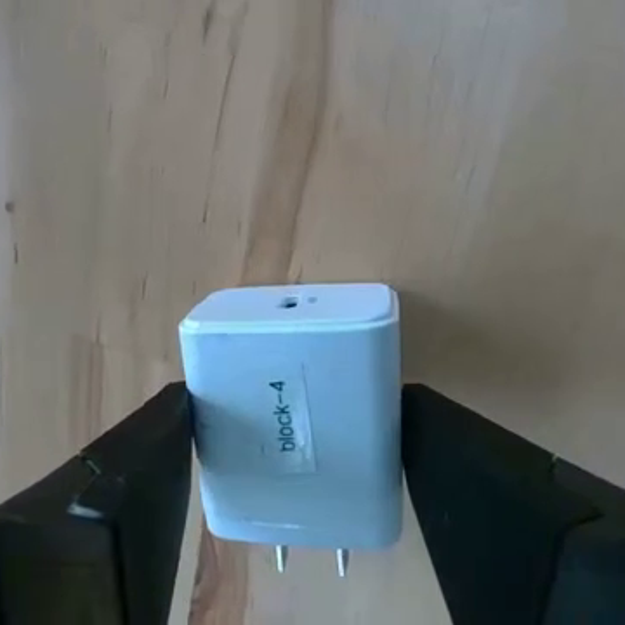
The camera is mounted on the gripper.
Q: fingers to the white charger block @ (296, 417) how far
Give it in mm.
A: 17mm
